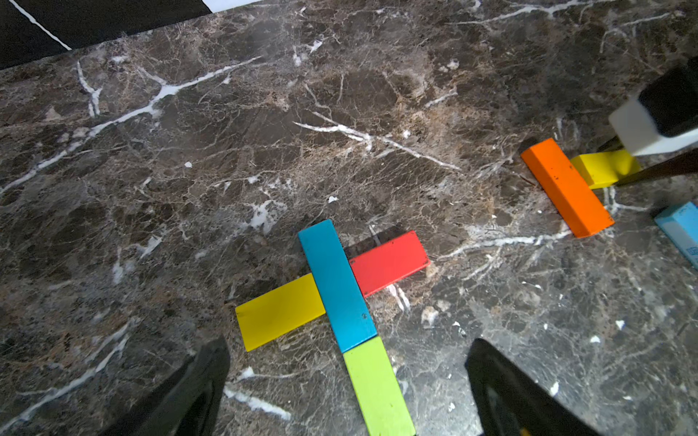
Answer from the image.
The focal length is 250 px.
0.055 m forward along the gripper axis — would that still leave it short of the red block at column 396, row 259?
Yes
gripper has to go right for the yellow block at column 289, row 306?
No
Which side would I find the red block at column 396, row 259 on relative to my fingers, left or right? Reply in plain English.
I'd say right.
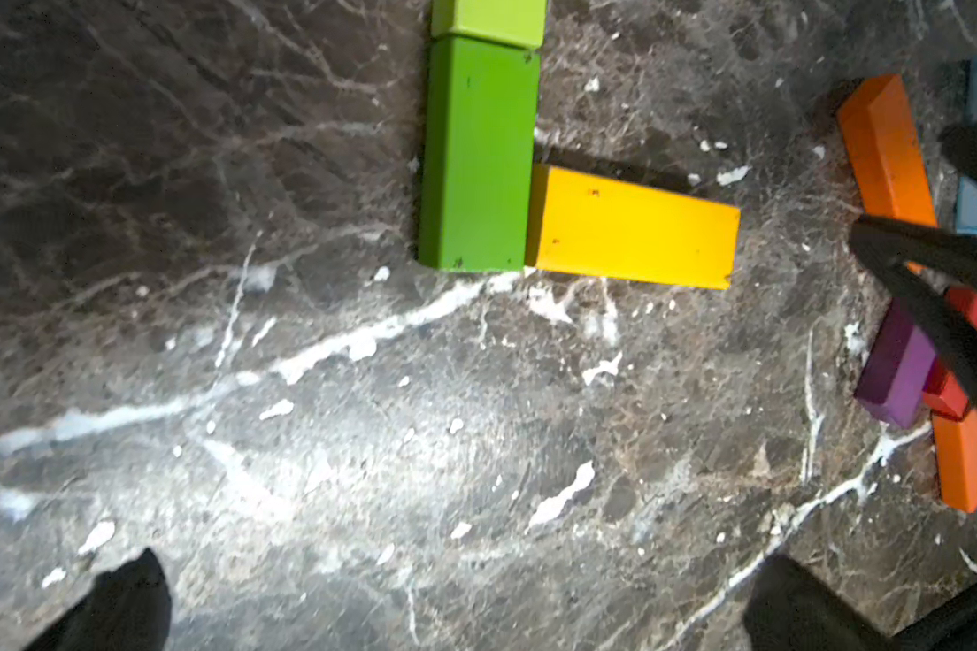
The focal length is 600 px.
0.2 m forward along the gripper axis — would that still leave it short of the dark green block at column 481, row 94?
No
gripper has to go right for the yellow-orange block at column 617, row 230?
Yes
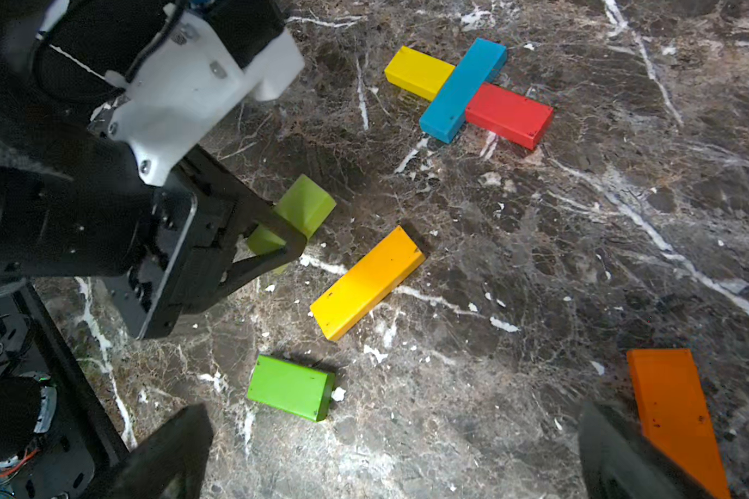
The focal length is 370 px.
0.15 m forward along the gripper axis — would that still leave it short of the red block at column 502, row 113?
Yes
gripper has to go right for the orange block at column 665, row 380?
Yes
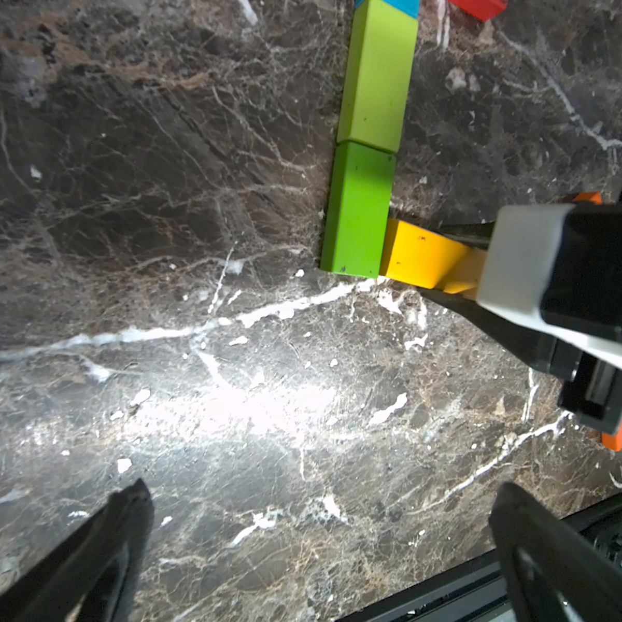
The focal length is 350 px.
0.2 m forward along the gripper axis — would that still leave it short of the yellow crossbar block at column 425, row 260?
No
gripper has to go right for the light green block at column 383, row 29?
Yes
